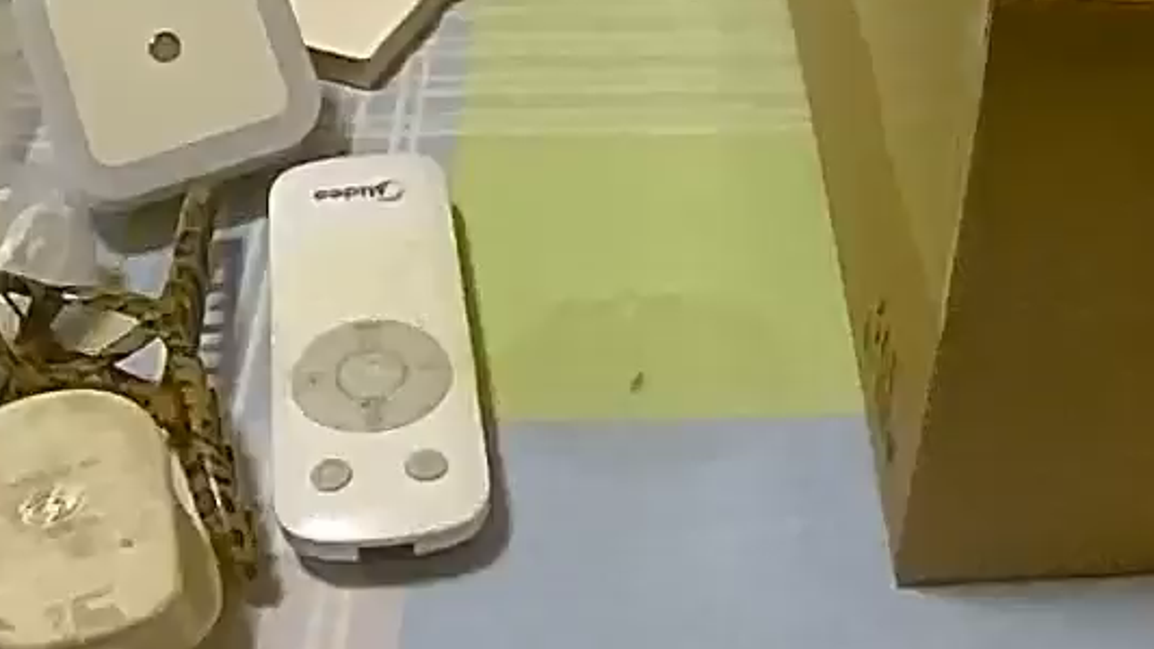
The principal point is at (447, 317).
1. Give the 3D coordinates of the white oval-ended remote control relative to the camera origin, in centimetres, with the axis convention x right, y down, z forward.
(-2.1, -0.1, 33.0)
